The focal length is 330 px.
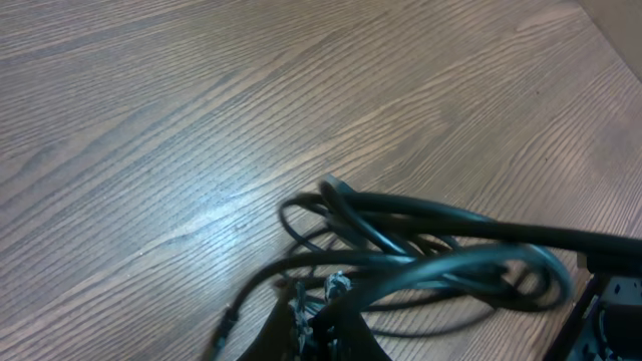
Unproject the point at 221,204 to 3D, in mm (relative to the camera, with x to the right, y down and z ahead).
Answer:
(-98, 23, 317)

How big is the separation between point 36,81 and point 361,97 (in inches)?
13.12

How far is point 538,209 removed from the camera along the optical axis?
468 millimetres

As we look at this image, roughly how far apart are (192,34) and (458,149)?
1.195 feet

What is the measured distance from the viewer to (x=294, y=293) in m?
0.082

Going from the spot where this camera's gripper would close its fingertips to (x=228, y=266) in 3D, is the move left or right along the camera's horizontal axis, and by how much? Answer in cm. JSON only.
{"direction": "left", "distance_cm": 8.6}

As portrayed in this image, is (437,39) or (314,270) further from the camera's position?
(437,39)

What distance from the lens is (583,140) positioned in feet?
1.823

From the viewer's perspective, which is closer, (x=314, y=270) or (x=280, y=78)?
(x=314, y=270)

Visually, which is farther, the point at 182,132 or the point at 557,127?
the point at 557,127

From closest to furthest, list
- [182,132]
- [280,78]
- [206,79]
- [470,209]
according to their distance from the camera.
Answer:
1. [182,132]
2. [206,79]
3. [280,78]
4. [470,209]

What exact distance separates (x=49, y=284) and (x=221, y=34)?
0.963 feet

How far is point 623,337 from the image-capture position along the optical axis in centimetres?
36.5

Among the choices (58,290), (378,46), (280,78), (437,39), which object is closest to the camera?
(58,290)

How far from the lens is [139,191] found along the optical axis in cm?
29.6

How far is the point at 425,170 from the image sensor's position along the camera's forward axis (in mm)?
417

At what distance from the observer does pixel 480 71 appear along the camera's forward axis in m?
0.514

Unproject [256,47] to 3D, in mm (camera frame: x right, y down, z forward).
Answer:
(-78, -158, 384)

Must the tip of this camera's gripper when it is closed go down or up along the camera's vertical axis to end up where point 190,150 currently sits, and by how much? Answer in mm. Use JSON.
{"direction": "up", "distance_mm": 63}

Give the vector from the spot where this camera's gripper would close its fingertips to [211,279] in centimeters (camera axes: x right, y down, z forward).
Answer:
(-10.0, 5.5, 19.9)

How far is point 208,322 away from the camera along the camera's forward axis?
283 millimetres

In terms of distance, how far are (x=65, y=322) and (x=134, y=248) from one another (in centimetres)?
7.0

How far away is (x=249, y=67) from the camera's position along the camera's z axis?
373 mm

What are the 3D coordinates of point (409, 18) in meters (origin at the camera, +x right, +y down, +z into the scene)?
(0.133, -0.247, 0.493)

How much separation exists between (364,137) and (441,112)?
13.7cm

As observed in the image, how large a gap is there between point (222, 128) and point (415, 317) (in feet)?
0.949

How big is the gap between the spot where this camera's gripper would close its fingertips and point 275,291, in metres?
0.231
